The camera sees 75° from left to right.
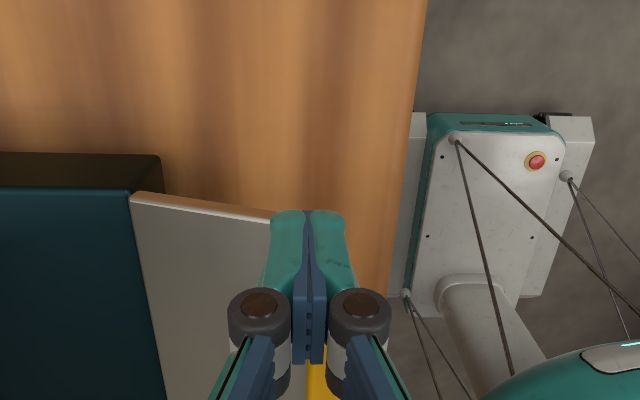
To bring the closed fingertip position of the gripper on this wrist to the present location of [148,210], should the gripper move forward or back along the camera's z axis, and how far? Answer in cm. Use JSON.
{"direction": "forward", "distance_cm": 2.4}

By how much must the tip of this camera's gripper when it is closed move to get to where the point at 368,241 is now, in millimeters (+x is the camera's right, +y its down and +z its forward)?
(31, 2, 95)

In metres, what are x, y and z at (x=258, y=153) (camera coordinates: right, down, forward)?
(-0.030, -0.023, 0.204)

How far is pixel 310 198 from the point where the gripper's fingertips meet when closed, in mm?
85

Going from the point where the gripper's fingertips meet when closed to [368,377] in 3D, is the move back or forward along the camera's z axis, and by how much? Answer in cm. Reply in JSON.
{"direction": "back", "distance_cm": 5.2}

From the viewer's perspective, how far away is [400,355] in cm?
150.1

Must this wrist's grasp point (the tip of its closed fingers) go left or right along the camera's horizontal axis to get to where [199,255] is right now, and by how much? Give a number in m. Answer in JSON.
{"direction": "left", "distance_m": 0.043}

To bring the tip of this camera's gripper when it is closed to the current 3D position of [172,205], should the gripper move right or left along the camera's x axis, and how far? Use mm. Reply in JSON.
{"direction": "left", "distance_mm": 51}

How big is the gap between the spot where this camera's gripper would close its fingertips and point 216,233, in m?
0.041

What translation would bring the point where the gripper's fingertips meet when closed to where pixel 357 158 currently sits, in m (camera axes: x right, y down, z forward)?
(0.023, -0.041, 0.072)

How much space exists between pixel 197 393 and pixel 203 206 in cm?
10.5

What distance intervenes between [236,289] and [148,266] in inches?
1.53

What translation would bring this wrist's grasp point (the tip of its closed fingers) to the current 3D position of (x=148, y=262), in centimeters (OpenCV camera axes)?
(-6.6, 0.5, 3.7)

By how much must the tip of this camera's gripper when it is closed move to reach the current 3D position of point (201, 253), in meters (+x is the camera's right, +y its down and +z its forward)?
(-0.042, 0.000, 0.027)

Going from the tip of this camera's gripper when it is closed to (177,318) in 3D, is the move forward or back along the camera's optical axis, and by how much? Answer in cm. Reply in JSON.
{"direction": "forward", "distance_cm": 4.8}

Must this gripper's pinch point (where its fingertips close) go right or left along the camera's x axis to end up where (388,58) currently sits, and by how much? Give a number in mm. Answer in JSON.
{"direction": "right", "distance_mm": 34}

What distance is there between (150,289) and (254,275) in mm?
51

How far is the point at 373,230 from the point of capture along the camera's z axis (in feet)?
0.745

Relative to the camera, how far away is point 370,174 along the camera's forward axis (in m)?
0.212

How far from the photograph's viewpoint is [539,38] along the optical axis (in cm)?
101.5
